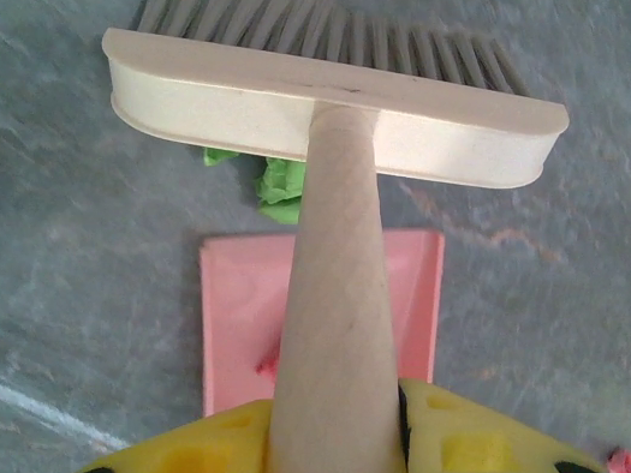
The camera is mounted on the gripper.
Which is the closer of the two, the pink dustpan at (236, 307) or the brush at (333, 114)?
the brush
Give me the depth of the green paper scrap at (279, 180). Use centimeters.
roughly 21.0 centimeters
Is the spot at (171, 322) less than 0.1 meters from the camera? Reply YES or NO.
NO
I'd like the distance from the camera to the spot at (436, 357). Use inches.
roughly 12.7 inches
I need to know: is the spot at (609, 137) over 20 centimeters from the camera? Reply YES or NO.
YES
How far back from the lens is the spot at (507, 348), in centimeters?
roughly 36.2 centimeters
